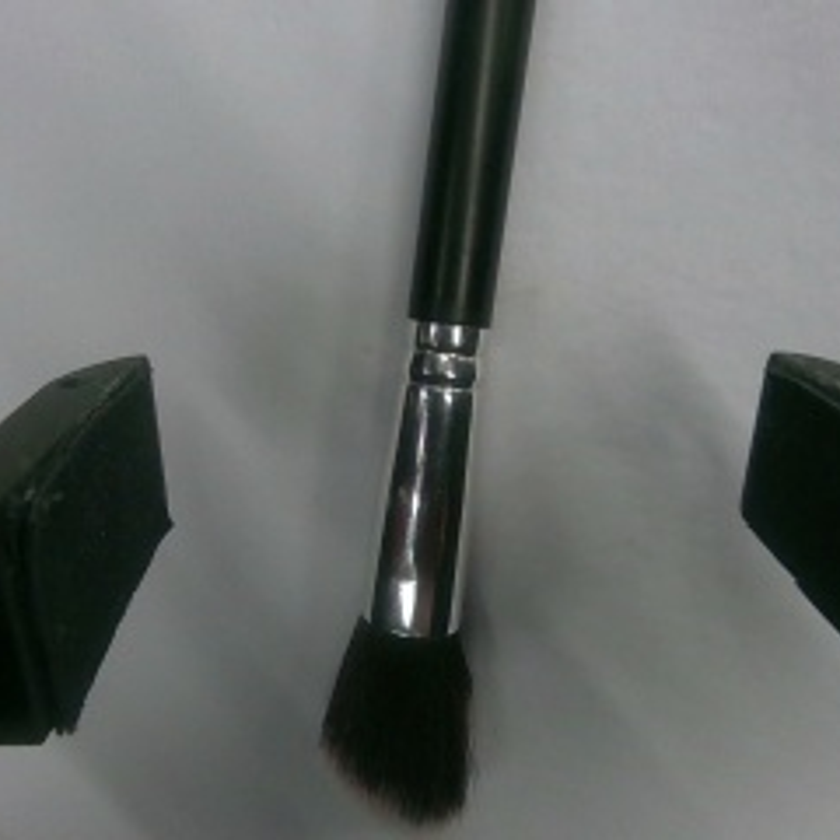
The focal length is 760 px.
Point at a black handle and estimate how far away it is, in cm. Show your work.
Pixel: (477, 47)
Opposite edges: (431, 154), (510, 165)
Size in the image = √((510 − 431)² + (165 − 154)²) = 80 px
True size ≈ 1.1 cm
Distance from the camera = focal length × true size / size in the image = 760 × 1.1 / 80 = 10.5 cm
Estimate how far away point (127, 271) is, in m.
0.113
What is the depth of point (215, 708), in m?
0.125
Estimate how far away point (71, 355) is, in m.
0.116
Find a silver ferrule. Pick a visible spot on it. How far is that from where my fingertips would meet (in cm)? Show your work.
Where the fingertips would meet: at (461, 464), depth ≈ 11.2 cm
Silver ferrule: at (414, 603), depth ≈ 11.0 cm
Ahead = object depth − fingertip depth = 11.0 − 11.2 = -0.2 cm
Right of the fingertips ≈ -0.7 cm
Down from the fingertips ≈ 2.0 cm
Distance = √(ahead² + right² + down²) = √((-0.2)² + (-0.7)² + 2.0²) = 2.1 cm
